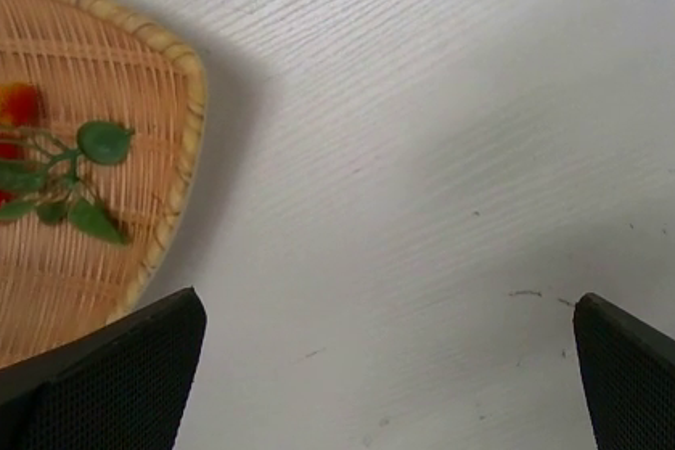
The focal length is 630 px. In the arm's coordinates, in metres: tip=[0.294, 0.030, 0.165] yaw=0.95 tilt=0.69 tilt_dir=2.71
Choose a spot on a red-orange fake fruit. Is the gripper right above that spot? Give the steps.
Red-orange fake fruit: pixel (7, 103)
Spot straight below the gripper: (451, 201)
Offset right in the picture ≈ -0.212 m
Offset up in the picture ≈ 0.044 m
Picture right, in the arm's axes = (cos(yaw), sin(yaw)) = (cos(0.95), sin(0.95)) = (0.582, 0.813)
Picture up, in the arm's axes = (-sin(yaw), cos(yaw)) = (-0.813, 0.582)
Move = offset right · picture right + offset up · picture up = -0.212 · (0.582, 0.813) + 0.044 · (-0.813, 0.582) = (-0.159, -0.147) m
Target = tip + move = (0.294, 0.030) + (-0.159, -0.147) = (0.135, -0.117) m
Length of the move = √((-0.159)² + (-0.147)²) = 0.217 m
Lined up (within 0.02 m)? 0.217 ≥ 0.02, so no
